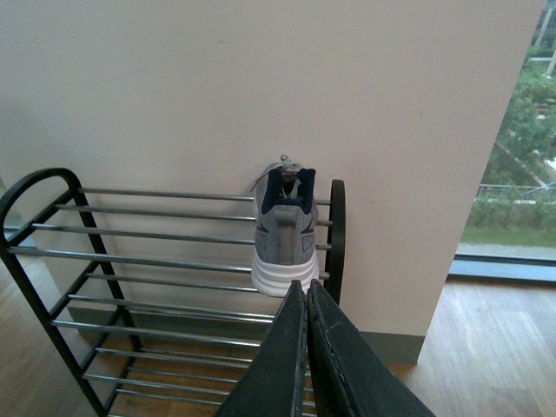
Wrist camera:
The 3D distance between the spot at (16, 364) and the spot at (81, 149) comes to 695 mm.
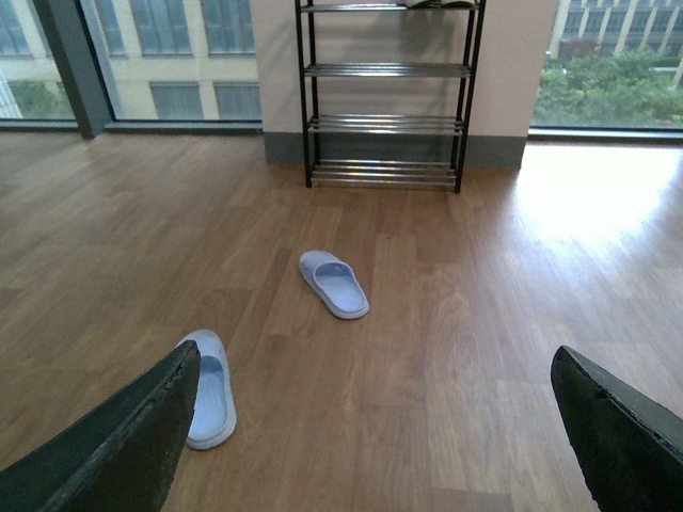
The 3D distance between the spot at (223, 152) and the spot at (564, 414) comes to 1890 mm.
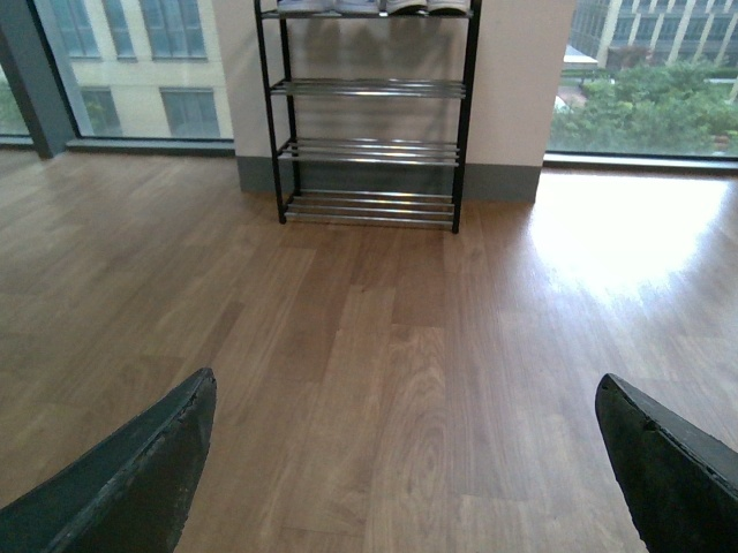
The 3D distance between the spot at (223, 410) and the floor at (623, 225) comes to 1229 mm.
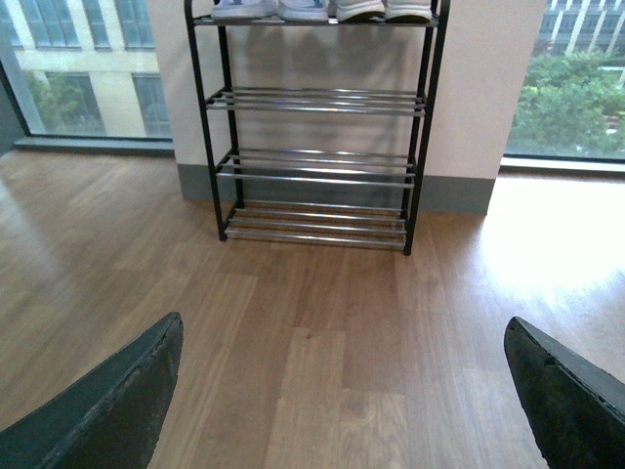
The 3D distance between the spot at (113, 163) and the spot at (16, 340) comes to 993 mm.
